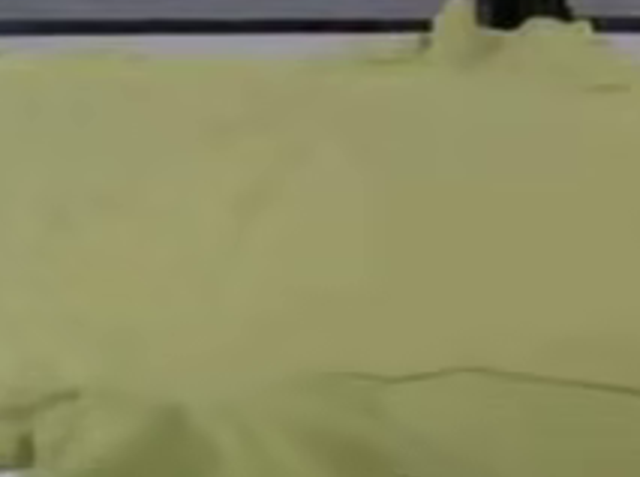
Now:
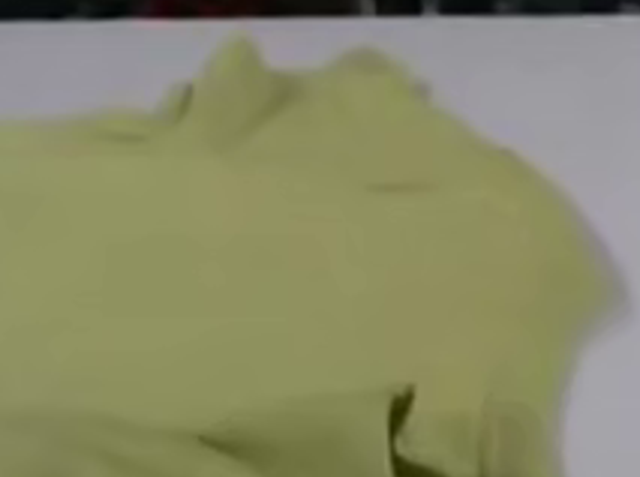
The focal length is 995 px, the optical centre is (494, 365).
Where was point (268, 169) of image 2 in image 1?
[476, 138]
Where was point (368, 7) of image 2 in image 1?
hidden
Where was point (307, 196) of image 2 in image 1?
[516, 157]
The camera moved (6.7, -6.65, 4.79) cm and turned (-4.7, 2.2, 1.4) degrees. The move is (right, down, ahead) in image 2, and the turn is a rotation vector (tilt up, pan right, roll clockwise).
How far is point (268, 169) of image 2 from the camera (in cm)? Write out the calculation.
Same point in image 1: (476, 138)
Lens distortion: small
Without the rotation = (476, 138) rotated by (4.7, -2.2, -1.4) degrees = (430, 51)
Shift in x = 430 - 268 = 162 px
Pixels from centre = 430 - 494 = -64 px
Depth = (focal length * move right - pixels from centre * move ahead) / shift = (995 * 6.7 - (-64) * 4.79) / 162 = (6666.5 - (-306.56)) / 162 = 6973.06 / 162 = 43.0 cm
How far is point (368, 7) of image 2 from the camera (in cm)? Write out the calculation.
Same point in image 1: hidden, so can't triangulate
Depth by eye: about 98.5 cm
